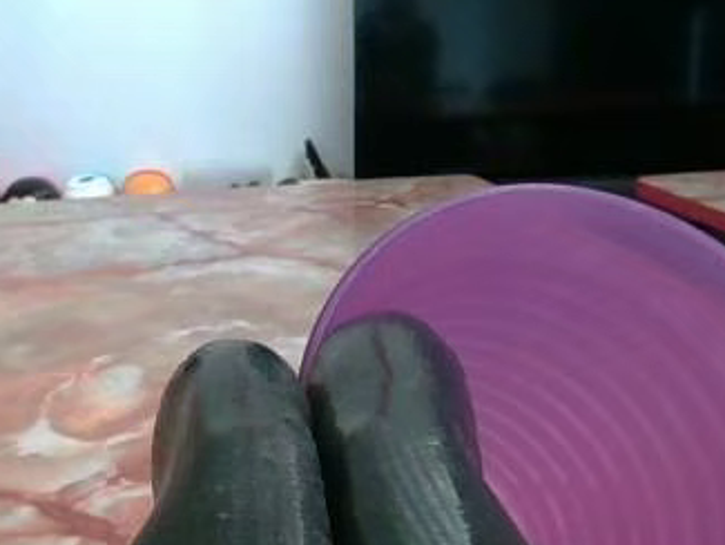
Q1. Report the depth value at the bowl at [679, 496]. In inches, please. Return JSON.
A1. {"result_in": 5.6}

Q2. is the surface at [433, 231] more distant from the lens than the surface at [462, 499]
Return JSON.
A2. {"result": true}

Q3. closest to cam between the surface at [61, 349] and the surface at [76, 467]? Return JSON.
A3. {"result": "surface at [76, 467]"}

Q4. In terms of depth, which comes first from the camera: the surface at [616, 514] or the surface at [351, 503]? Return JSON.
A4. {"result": "surface at [351, 503]"}

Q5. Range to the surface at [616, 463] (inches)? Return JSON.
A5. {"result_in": 5.8}

